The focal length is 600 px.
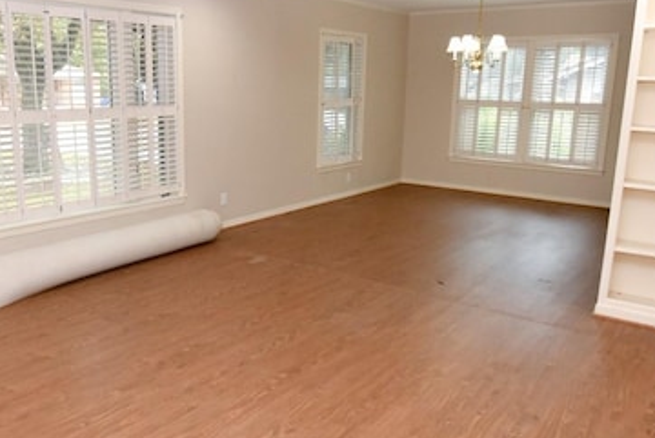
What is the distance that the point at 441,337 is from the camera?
3700 mm

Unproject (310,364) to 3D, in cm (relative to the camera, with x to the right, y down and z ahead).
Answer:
(-10, 79, 327)

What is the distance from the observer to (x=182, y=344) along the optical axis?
3.44 meters

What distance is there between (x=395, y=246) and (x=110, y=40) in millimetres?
3079

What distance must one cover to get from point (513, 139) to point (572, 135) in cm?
72

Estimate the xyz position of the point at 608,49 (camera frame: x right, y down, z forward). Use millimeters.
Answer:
(3405, -2071, 7709)

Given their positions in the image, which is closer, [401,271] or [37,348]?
[37,348]

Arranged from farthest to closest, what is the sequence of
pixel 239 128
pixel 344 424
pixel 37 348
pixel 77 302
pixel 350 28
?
pixel 350 28, pixel 239 128, pixel 77 302, pixel 37 348, pixel 344 424

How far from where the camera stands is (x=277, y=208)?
22.3 ft

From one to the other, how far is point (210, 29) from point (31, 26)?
1785 mm

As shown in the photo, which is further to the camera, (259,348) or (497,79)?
(497,79)

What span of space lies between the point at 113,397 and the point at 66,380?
1.05 feet

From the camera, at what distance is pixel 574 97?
26.3ft

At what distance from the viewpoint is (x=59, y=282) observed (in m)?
4.22

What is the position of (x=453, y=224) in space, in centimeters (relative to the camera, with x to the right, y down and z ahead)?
(135, 6, 671)

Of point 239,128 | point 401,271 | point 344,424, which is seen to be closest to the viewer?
point 344,424

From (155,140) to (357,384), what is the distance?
3.08 metres

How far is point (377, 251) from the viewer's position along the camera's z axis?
5.52 m

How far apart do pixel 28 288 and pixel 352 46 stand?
16.7 ft

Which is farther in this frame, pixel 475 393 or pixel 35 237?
pixel 35 237

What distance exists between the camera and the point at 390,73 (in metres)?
8.58

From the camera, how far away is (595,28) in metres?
7.72

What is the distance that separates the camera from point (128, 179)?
5011mm
